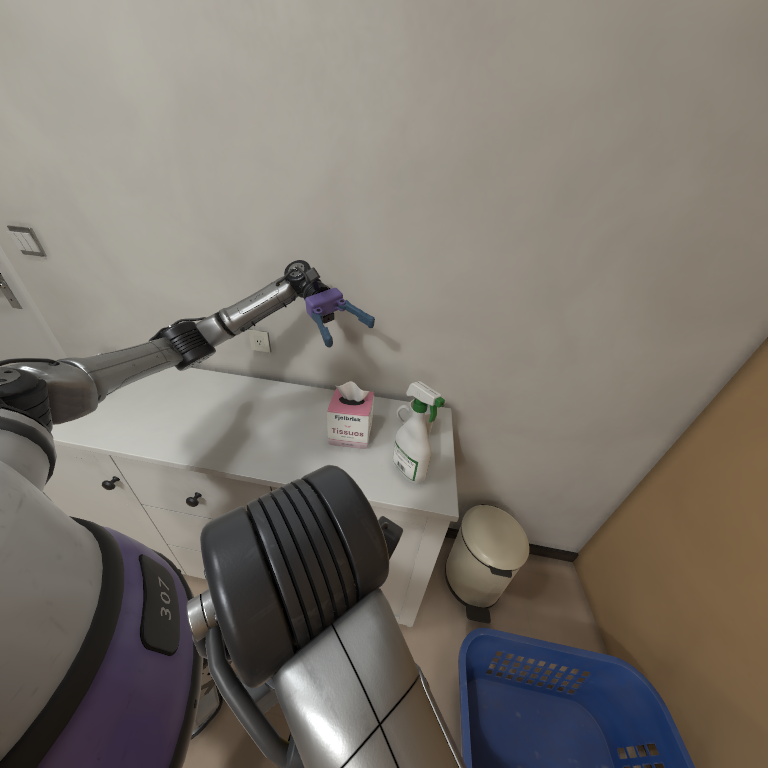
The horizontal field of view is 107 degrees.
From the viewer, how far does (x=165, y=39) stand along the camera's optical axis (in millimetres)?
621

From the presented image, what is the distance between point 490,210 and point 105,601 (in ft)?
3.068

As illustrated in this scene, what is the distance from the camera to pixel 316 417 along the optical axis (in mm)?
900

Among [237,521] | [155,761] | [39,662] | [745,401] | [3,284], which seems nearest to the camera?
[237,521]

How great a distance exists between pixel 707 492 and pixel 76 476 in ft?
6.231

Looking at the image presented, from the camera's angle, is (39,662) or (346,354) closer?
(39,662)

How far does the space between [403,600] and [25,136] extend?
1.771 metres

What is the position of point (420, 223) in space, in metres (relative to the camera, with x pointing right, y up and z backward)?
(0.095, 0.416, -0.729)

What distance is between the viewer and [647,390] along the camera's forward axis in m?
0.869

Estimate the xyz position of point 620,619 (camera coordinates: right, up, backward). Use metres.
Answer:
(0.885, -0.881, -1.054)

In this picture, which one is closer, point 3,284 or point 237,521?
point 237,521

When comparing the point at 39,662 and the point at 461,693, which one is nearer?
the point at 39,662

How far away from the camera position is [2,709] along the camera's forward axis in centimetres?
20.0

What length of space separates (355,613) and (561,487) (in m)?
1.293

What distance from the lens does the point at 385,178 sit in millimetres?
691

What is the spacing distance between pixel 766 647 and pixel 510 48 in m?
1.425

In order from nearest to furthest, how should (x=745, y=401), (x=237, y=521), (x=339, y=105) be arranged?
(x=237, y=521) → (x=339, y=105) → (x=745, y=401)

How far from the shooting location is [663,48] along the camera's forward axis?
521 mm

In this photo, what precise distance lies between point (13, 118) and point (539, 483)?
200.2cm

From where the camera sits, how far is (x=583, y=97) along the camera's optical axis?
56.9 centimetres

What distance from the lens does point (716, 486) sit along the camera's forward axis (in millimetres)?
806

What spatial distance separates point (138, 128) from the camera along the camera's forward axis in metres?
0.717

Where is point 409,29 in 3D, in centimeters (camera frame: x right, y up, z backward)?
(5.0, 70.2, -55.7)
